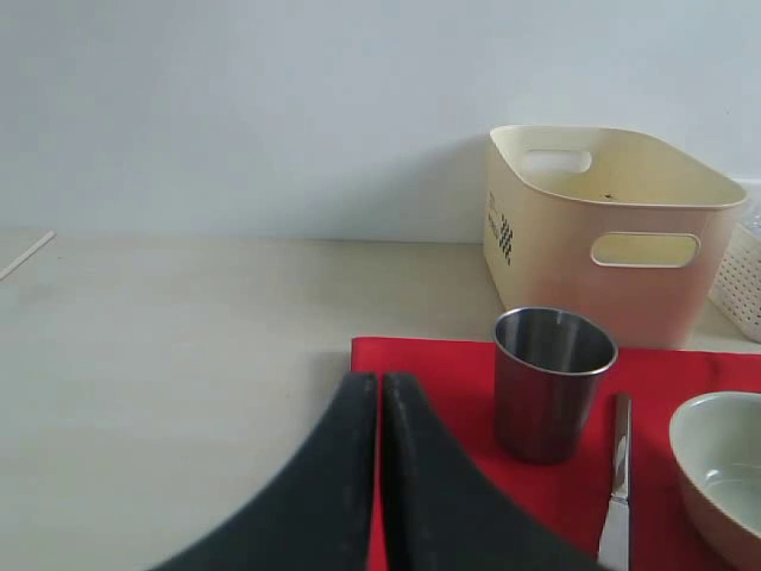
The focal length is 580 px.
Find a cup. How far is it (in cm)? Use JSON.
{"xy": [553, 359], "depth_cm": 42.0}
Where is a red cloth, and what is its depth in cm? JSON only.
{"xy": [566, 494], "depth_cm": 36.1}
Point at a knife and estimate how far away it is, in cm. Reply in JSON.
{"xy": [614, 540], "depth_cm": 32.7}
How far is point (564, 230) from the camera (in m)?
0.461
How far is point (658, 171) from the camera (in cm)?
61.3
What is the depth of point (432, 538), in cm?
6.4
